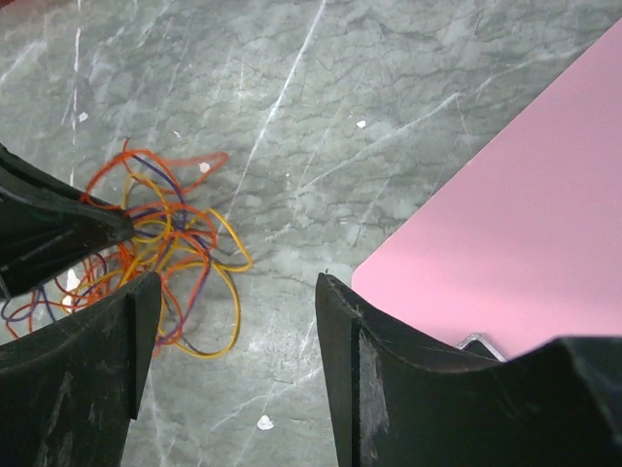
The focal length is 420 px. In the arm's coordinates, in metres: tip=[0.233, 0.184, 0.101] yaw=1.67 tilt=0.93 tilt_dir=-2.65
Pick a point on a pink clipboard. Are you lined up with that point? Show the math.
Pink clipboard: at (519, 262)
Going straight down, the gripper lands at: (321, 259)
Error right in the picture ≈ 0.094 m
Error up in the picture ≈ 0.004 m
Picture right, in the arm's axes = (cos(yaw), sin(yaw)) = (cos(1.67), sin(1.67)) = (-0.099, 0.995)
Picture up, in the arm's axes = (-sin(yaw), cos(yaw)) = (-0.995, -0.099)
Move = error right × picture right + error up × picture up = 0.094 × (-0.099, 0.995) + 0.004 × (-0.995, -0.099) = (-0.013, 0.093) m
New position = tip + move = (0.233, 0.184) + (-0.013, 0.093) = (0.220, 0.277) m
Distance to move = √((-0.013)² + 0.093²) = 0.094 m
Lined up (within 0.02 m)? 0.094 ≥ 0.02, so no
